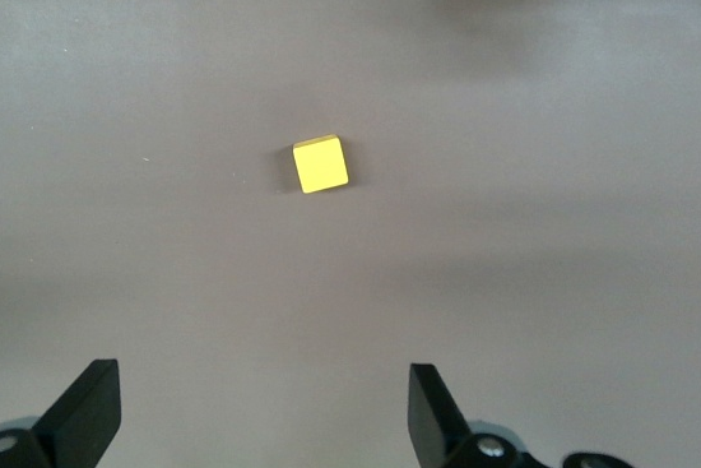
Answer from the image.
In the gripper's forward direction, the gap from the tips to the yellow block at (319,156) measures 359 mm.
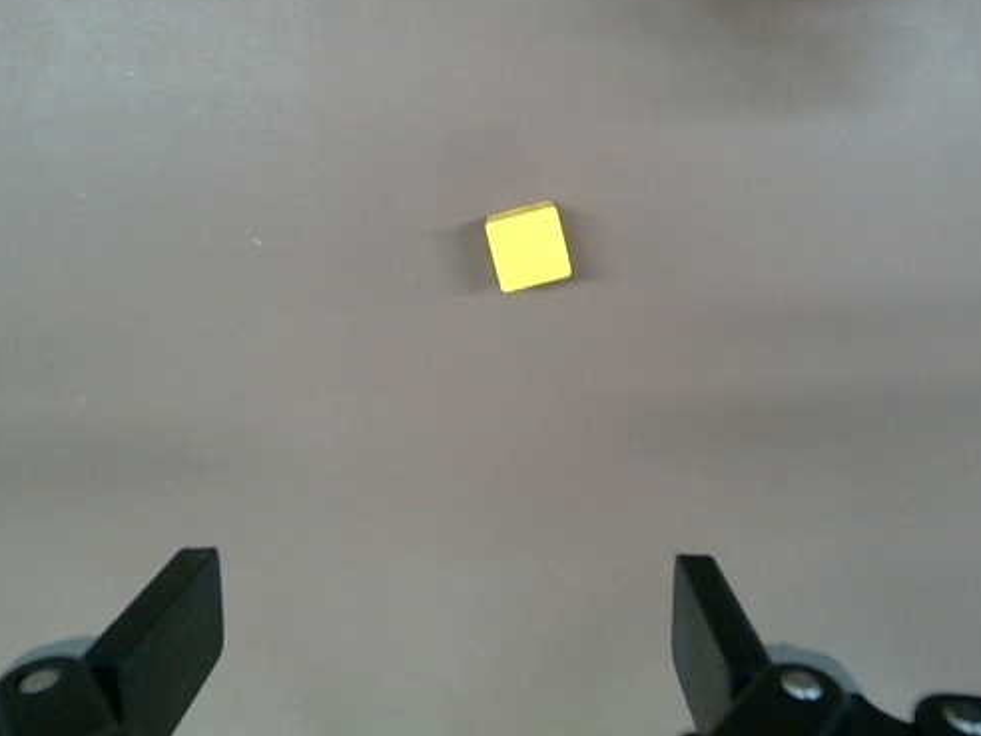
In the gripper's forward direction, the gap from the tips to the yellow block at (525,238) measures 364 mm.
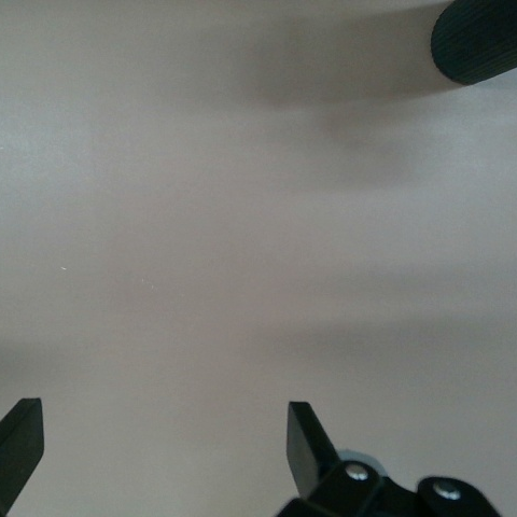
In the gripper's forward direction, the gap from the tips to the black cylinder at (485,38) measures 249 mm.
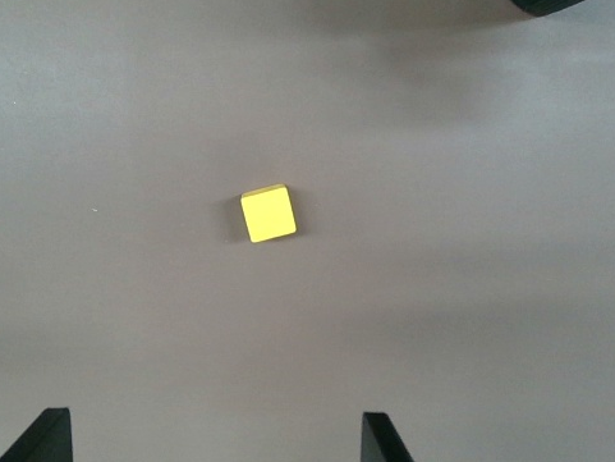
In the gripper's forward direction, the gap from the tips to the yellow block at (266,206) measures 363 mm.
